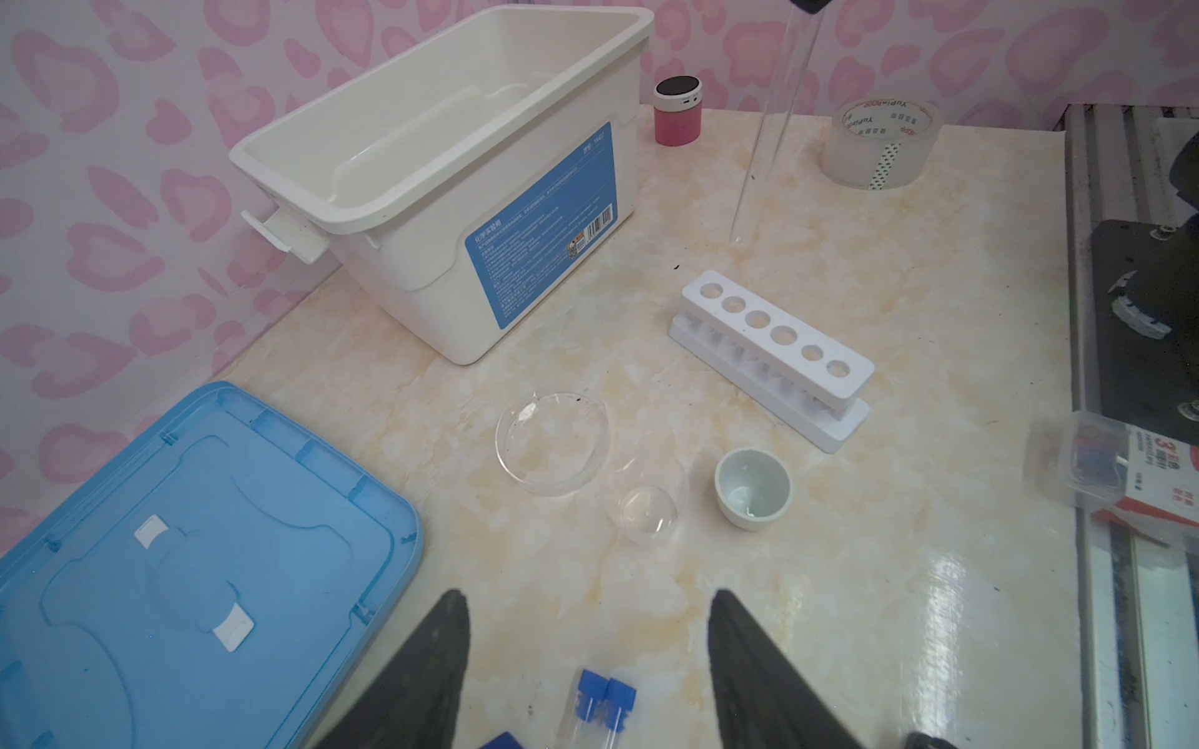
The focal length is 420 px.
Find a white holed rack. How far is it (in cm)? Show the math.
Position in the image: (797, 370)
Opposite edges: (746, 392), (799, 320)
Size in the image = √((799 - 746)² + (392 - 320)²) = 89 px
Actual size ≈ 6.2 cm
Distance from the camera = focal length × actual size / size in the image = 420 × 6.2 / 89 = 29.3 cm
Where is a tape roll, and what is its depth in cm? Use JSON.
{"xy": [884, 126], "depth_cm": 46.7}
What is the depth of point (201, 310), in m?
0.46
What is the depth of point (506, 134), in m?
0.29
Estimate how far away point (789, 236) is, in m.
0.42
